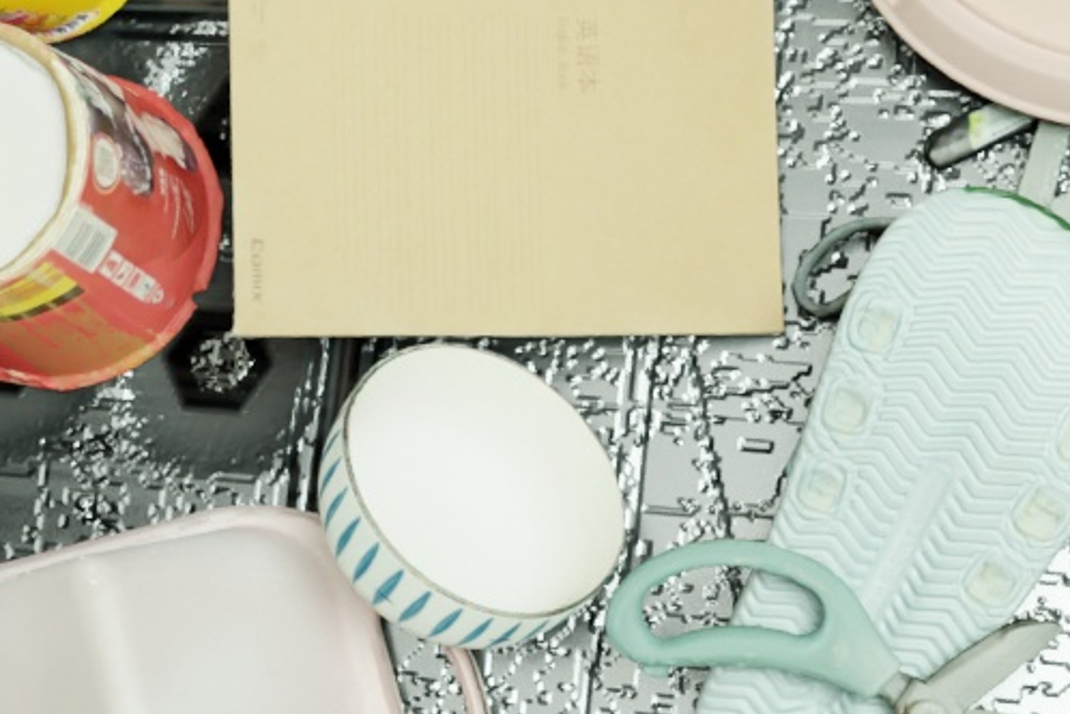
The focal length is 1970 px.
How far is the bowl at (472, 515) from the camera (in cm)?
74.0
